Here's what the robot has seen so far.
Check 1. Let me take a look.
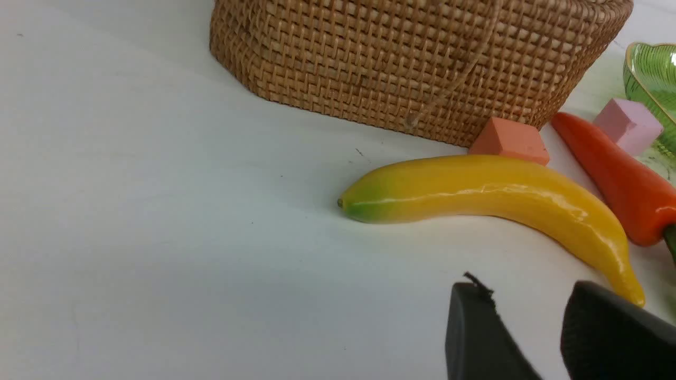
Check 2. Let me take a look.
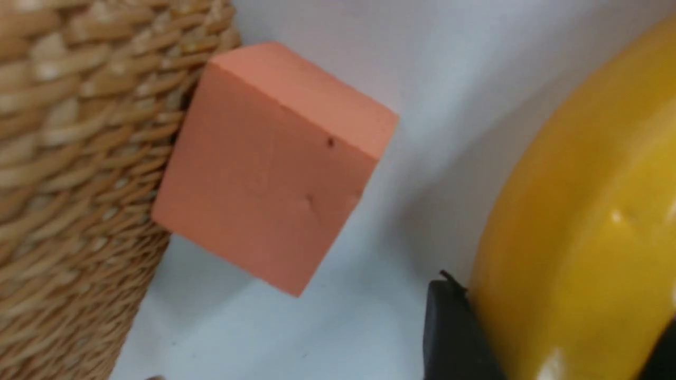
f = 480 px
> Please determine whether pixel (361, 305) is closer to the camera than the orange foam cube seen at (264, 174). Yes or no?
no
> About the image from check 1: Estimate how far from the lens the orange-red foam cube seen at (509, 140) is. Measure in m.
0.305 metres
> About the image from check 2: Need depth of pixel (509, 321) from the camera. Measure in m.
0.086 metres
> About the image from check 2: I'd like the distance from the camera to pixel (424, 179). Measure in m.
0.116 metres
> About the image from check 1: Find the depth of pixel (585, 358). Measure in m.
0.104 metres
